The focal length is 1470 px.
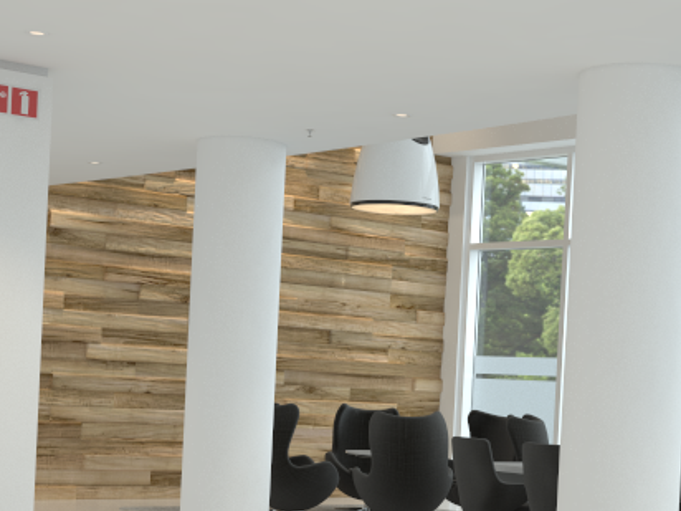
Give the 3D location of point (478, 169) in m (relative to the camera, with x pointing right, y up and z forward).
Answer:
(1.74, 1.07, 18.58)

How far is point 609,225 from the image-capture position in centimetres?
775

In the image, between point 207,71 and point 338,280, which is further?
point 338,280

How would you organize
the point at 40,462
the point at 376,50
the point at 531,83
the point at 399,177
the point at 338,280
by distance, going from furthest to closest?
the point at 338,280 → the point at 40,462 → the point at 399,177 → the point at 531,83 → the point at 376,50

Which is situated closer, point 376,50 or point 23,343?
point 376,50

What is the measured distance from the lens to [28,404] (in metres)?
8.56

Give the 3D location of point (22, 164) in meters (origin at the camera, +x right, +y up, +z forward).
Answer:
(-1.83, 0.51, 8.63)

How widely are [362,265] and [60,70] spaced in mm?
9249

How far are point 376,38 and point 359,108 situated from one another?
1.88m

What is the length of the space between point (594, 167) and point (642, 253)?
537mm

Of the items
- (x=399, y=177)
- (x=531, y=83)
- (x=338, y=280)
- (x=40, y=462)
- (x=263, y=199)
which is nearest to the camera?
(x=531, y=83)

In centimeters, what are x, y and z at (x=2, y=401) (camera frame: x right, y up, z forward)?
(-195, -84, 847)

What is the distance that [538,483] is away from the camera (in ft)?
36.6

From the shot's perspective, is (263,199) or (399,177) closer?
(263,199)

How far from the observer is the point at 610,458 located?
25.0ft

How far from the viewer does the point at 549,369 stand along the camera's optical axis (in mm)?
17518

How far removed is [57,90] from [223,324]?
217 centimetres

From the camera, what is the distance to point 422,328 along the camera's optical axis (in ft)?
60.2

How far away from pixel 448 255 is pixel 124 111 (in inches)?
356

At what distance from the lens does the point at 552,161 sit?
17.8m

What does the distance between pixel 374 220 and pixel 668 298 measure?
10.3 m

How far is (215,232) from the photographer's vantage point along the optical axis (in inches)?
422

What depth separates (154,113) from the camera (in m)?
10.0
